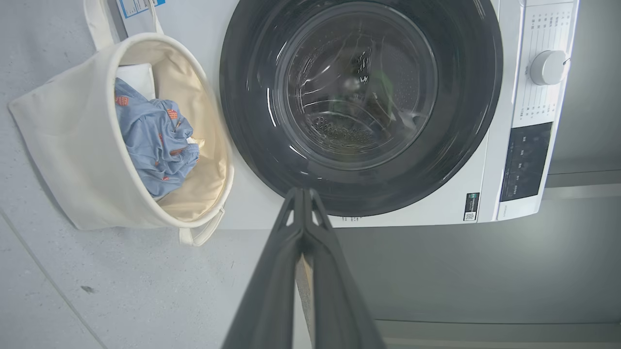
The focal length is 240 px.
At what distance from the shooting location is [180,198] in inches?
16.33

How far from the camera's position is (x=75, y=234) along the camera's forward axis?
0.411 meters

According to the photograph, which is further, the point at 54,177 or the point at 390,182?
the point at 390,182

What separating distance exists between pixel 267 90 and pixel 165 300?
1.910 ft

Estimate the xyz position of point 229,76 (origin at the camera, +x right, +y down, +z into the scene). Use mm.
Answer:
(-148, -171, 433)

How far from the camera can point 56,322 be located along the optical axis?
1.194 feet

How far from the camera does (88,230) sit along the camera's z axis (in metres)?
0.433

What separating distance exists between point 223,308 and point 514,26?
3.482 feet

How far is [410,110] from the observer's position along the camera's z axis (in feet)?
1.432

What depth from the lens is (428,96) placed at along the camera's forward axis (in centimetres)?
41.4

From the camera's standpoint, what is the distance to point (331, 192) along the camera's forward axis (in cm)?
50.3

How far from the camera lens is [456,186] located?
0.458 m

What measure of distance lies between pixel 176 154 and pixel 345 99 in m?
0.317

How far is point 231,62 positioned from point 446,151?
1.359 feet

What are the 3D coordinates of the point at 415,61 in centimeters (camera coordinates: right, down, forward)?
(18.0, -18.6, 40.6)

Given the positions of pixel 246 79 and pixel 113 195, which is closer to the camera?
pixel 113 195

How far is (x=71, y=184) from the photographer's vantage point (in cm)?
32.1

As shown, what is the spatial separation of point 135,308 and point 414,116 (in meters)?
0.714

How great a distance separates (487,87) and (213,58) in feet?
1.549

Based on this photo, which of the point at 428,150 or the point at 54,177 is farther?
the point at 428,150

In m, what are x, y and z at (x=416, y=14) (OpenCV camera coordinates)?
(0.168, -0.246, 0.368)
